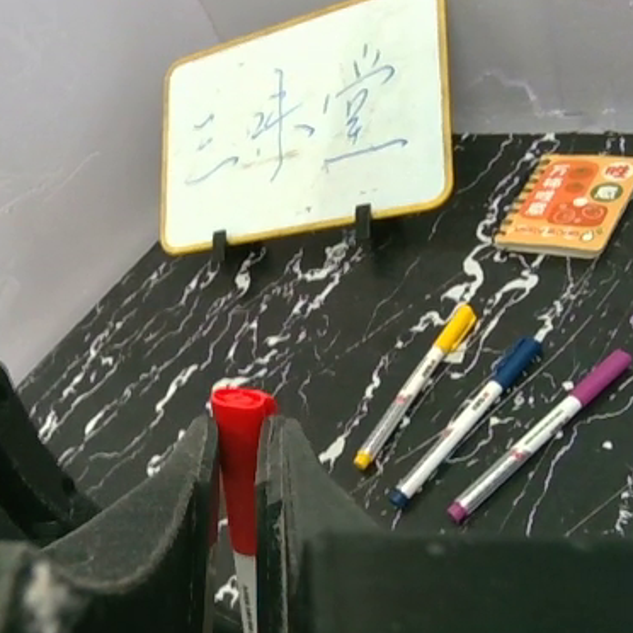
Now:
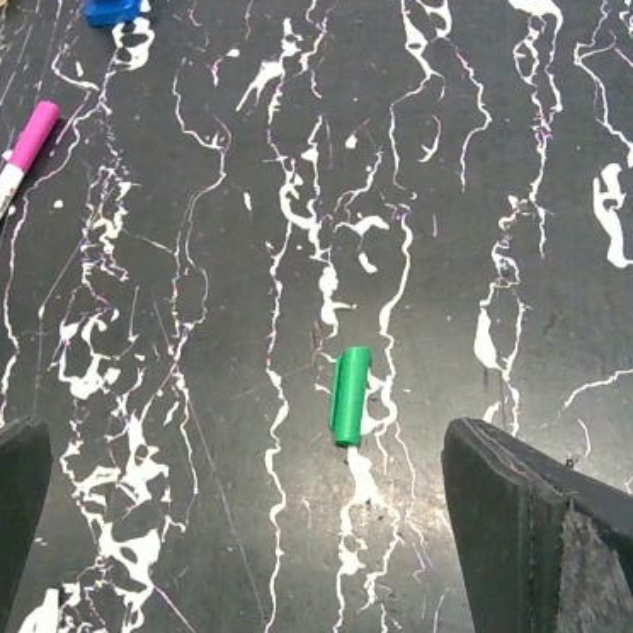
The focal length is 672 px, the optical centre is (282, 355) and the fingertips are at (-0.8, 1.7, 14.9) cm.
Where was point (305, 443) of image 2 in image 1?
out of view
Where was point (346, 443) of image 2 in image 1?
out of view
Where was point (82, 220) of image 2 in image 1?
[629, 468]
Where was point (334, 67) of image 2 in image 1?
out of view
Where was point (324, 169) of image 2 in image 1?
out of view
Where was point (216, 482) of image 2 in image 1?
out of view
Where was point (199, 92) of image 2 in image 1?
out of view
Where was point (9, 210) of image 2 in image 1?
[557, 434]
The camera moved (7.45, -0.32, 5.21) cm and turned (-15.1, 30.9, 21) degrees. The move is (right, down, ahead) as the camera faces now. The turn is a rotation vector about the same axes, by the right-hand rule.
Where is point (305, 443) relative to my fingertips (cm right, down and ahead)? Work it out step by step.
Same point in image 1: out of view, so can't triangulate
Depth by eye ≈ 28.7 cm
Right of the camera = (x - centre x) × depth / focal length = (305 - 282) × 28.7 / 672 = 1.0 cm
Down from the camera = (y - centre y) × depth / focal length = (443 - 355) × 28.7 / 672 = 3.8 cm
Offset = (right, down, depth) - fingertips = (1.0, 3.8, 28.7) - (-0.8, 1.7, 14.9) = (1.8, 2.1, 13.8) cm
If I closed now, would that point be between the fingertips? no
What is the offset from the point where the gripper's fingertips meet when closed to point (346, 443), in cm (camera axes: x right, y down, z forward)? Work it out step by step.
Same point in image 1: out of view, so can't triangulate
Depth by eye ≈ 27.8 cm
Right of the camera = (x - centre x) × depth / focal length = (346 - 282) × 27.8 / 672 = 2.6 cm
Down from the camera = (y - centre y) × depth / focal length = (443 - 355) × 27.8 / 672 = 3.6 cm
Offset = (right, down, depth) - fingertips = (2.6, 3.6, 27.8) - (-0.8, 1.7, 14.9) = (3.4, 1.9, 12.9) cm
If I closed now, would that point be between the fingertips? no
